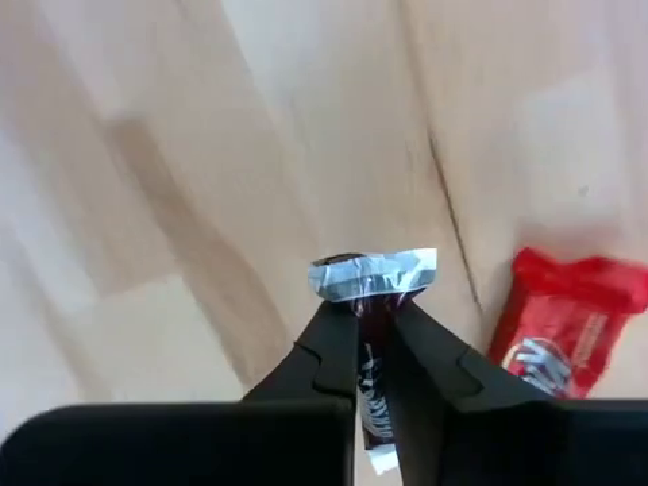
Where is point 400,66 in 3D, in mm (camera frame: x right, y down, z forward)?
(20, -45, 113)

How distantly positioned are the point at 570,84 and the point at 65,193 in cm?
14.3

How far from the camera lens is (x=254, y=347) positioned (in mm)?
146

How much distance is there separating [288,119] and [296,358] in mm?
71

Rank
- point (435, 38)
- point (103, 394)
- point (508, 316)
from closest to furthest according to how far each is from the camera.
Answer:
point (435, 38)
point (508, 316)
point (103, 394)

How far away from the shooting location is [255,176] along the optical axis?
0.125 meters

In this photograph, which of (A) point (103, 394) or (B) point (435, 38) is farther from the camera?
(A) point (103, 394)

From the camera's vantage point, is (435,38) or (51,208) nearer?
(435,38)

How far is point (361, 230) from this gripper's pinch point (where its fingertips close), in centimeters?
3.0

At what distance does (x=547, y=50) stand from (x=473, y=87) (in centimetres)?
2.0

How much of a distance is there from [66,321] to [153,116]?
0.248 feet

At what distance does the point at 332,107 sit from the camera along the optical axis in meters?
0.117

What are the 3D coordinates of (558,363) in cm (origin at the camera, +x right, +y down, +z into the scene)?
(6.7, 3.4, 12.3)

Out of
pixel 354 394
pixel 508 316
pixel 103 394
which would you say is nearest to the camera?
pixel 354 394

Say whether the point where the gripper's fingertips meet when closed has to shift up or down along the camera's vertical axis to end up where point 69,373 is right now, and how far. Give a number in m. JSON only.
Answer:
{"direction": "down", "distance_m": 0.027}

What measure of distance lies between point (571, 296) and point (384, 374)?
0.205 feet

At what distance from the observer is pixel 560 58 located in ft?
0.360

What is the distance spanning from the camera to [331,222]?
129mm

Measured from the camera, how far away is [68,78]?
11.9 centimetres

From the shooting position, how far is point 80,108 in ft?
0.398

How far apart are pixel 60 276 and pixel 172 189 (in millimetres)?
48

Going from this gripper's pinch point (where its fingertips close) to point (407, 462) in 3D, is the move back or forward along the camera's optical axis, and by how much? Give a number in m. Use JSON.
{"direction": "back", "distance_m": 0.029}

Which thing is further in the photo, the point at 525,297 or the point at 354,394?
the point at 525,297

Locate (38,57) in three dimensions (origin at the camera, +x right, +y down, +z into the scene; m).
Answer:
(-0.075, -0.049, 0.117)

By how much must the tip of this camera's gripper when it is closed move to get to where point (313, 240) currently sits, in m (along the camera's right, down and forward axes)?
(-0.017, -0.018, 0.023)

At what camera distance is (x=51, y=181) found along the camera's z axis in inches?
5.10

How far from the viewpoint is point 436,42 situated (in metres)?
0.110
